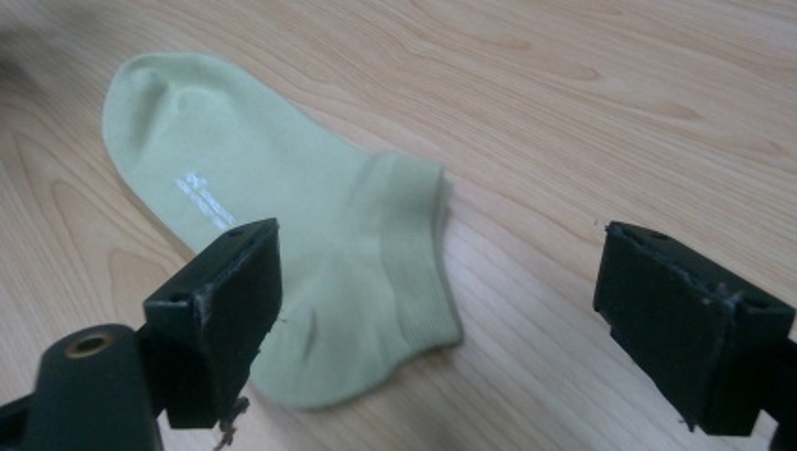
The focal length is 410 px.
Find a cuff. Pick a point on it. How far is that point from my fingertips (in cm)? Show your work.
Where the fingertips would meet: at (429, 256), depth ≈ 11.2 cm
Cuff: at (395, 273), depth ≈ 14.4 cm
Forward = object depth - fingertip depth = 14.4 - 11.2 = 3.2 cm
Right of the fingertips ≈ -0.9 cm
Down from the fingertips ≈ 0.8 cm
Total distance = √(forward² + right² + down²) = √(3.2² + (-0.9)² + 0.8²) = 3.4 cm
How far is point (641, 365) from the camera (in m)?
0.082
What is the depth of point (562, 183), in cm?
17.3
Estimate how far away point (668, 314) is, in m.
0.074
